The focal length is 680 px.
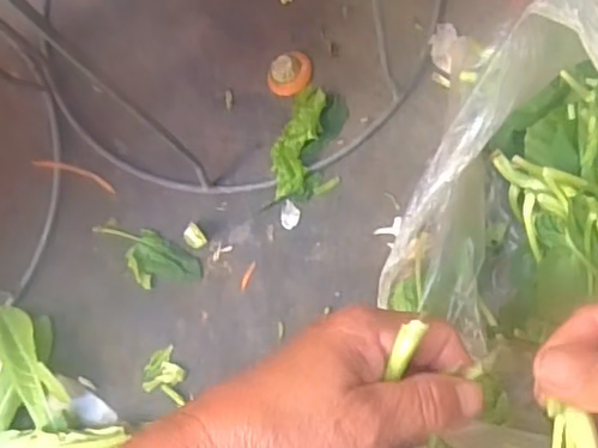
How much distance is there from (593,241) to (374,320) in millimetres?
249

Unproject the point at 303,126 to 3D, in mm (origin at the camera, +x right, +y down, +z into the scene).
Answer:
(4, -77, 534)

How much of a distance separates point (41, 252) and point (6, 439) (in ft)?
0.484

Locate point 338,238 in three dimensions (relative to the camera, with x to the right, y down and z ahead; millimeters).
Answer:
(31, 12, 531)

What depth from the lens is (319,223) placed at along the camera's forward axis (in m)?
0.535

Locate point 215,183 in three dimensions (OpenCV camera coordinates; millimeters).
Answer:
(-67, -32, 546)

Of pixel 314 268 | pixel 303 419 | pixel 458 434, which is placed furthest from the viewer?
pixel 314 268

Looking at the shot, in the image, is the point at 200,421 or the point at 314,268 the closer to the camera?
the point at 200,421

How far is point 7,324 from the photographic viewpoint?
1.826 ft

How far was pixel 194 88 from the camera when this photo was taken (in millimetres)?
563

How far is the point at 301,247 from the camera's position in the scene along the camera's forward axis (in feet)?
1.758

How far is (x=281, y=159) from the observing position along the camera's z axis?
0.532 m

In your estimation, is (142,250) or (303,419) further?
(142,250)

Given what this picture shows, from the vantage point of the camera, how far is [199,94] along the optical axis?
1.843ft

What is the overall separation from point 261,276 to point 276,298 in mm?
22

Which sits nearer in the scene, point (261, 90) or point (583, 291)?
point (583, 291)

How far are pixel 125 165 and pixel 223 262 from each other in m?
0.114

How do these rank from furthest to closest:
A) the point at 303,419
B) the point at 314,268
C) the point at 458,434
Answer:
the point at 314,268 > the point at 458,434 > the point at 303,419

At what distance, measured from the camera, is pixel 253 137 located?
0.553 metres

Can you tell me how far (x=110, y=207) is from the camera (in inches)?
22.24

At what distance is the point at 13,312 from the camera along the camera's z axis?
0.558 m

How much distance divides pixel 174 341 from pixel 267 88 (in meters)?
0.218

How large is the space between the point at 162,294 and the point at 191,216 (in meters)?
0.067
